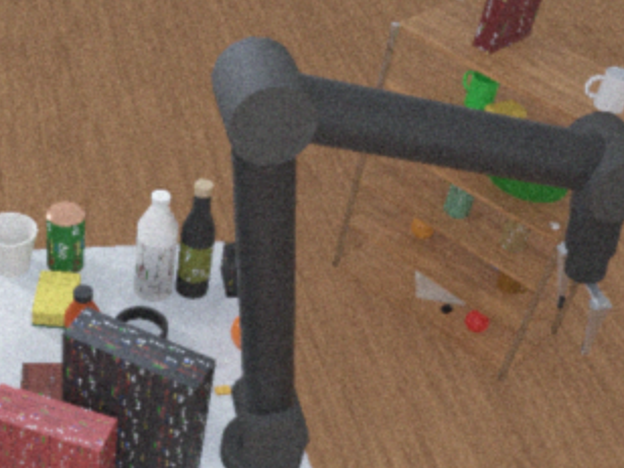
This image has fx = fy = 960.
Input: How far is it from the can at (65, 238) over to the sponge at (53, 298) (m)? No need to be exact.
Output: Best guess: 0.1 m.
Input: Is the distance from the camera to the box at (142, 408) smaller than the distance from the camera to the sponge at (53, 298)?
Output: yep
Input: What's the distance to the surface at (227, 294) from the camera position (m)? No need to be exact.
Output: About 1.7 m.
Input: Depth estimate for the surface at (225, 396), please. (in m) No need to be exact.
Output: 1.5 m from the camera.
